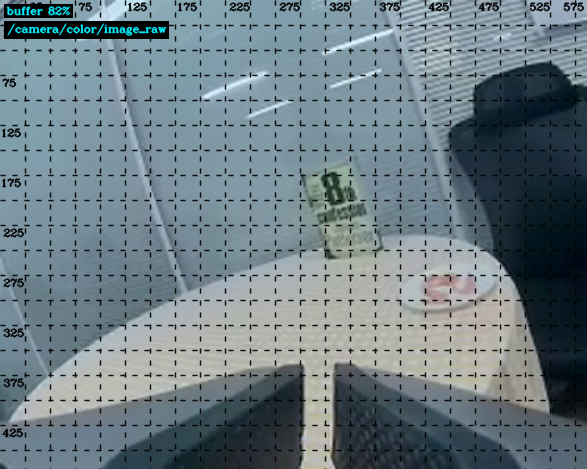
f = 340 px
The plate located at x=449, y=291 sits 0.488 meters from the camera.
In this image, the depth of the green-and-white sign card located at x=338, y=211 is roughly 0.874 meters.
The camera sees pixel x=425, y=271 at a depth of 0.610 meters.
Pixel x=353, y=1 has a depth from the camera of 1.047 meters.
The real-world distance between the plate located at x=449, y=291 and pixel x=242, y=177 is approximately 0.922 meters.
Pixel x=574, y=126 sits 0.831 meters from the camera.
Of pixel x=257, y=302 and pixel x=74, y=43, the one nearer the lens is pixel x=257, y=302.
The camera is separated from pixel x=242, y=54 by 1.152 meters.
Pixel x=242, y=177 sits 1.245 meters from the camera.
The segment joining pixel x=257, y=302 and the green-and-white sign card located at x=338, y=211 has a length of 0.310 meters.
